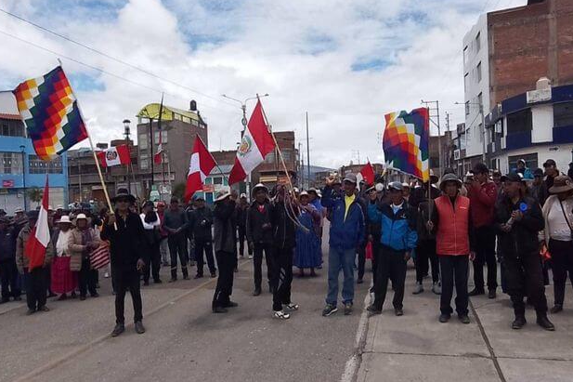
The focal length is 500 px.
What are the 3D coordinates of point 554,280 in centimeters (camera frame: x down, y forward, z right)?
(117, 634, 352)

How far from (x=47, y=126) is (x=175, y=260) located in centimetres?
421

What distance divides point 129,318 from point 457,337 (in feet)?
16.0

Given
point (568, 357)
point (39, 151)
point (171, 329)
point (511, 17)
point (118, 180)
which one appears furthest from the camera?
point (118, 180)

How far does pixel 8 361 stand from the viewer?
19.6ft

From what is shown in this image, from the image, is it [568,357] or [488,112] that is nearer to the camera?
[568,357]

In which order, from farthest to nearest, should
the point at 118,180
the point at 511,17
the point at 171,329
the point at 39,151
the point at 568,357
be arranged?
the point at 118,180 > the point at 511,17 > the point at 39,151 > the point at 171,329 > the point at 568,357

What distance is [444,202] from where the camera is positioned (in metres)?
6.36

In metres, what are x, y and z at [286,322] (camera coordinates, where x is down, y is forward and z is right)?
(1.79, 6.75, 0.00)

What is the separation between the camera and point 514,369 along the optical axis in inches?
176

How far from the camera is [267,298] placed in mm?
8457

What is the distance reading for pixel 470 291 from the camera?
7.96 meters

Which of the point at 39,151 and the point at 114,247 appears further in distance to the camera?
the point at 39,151

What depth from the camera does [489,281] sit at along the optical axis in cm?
744

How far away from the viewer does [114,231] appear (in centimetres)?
679

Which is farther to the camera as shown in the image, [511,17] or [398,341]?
[511,17]

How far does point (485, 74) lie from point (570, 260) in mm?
45374

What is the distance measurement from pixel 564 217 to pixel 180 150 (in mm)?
62160

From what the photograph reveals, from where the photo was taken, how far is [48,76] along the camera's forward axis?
826cm

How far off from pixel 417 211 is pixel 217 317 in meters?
3.25

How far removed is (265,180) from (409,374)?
44.9m

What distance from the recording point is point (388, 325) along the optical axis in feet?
20.2

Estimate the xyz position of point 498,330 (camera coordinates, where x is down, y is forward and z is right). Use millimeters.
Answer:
(1630, 5688, 2477)
